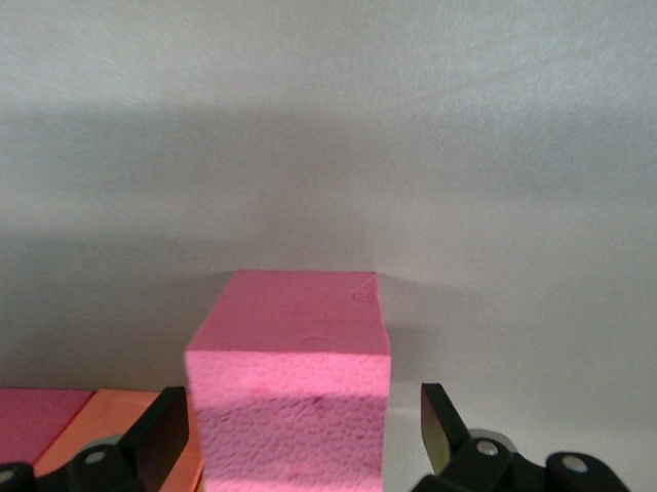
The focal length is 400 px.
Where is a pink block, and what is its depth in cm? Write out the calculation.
Location: (288, 358)
Edges: (190, 381), (388, 381)
Size in pixels = 388 - 190 = 198 px
Physical size: about 5.5 cm
Depth = focal length * physical size / size in pixels = 400 * 5.5 / 198 = 11.1 cm
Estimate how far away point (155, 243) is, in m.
0.161
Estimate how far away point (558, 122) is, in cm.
14.4
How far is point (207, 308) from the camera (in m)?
0.170
